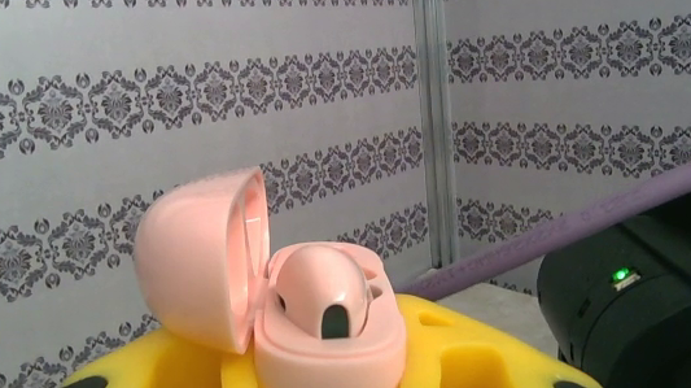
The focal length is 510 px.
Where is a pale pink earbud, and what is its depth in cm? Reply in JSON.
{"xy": [323, 290], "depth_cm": 6.6}
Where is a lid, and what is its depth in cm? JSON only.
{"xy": [201, 243], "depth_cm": 6.5}
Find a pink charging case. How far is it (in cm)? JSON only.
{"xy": [213, 286], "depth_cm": 6.4}
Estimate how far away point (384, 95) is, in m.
0.811
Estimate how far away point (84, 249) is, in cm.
51.6
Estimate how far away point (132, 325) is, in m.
0.550
